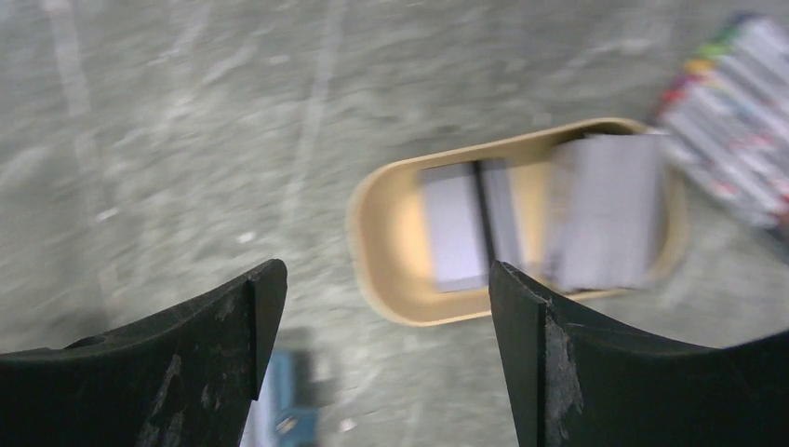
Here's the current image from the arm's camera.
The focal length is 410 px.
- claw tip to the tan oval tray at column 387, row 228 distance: 5.5 in
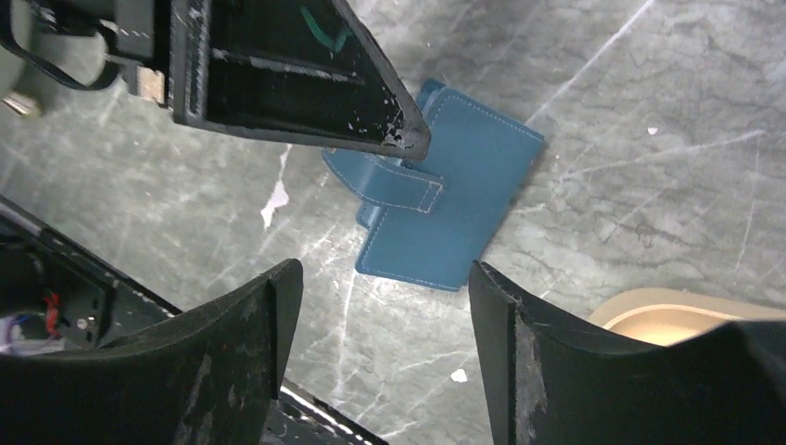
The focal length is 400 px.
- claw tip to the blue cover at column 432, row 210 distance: 2.8 in
